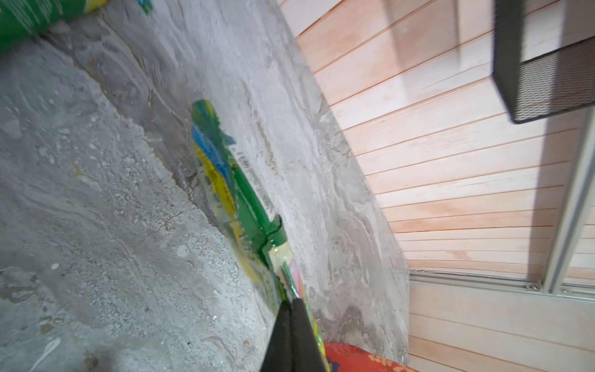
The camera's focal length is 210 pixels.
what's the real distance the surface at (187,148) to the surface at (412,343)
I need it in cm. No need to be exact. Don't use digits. ninety-five centimetres
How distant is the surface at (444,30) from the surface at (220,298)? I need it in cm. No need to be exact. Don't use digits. forty-six centimetres
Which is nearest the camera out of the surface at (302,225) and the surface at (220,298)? the surface at (220,298)
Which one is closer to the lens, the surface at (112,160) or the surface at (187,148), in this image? the surface at (112,160)
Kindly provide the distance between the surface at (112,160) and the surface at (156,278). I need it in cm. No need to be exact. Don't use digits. nine centimetres
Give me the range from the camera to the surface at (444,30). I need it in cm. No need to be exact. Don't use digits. thirty-one centimetres
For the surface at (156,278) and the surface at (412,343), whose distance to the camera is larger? the surface at (412,343)
